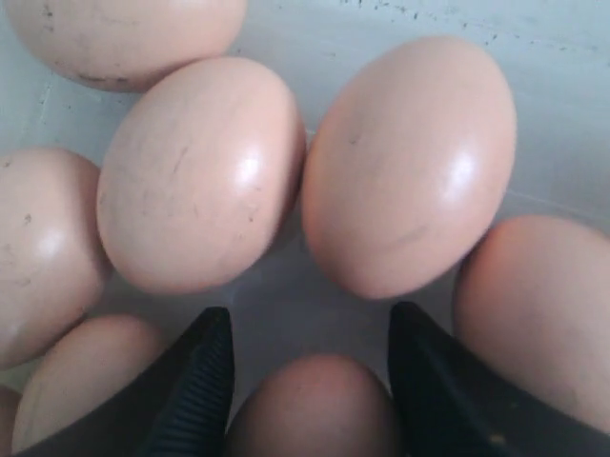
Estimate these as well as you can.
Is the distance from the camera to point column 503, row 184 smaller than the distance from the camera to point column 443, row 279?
yes
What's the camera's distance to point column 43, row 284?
10.5cm
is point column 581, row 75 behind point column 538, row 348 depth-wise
yes
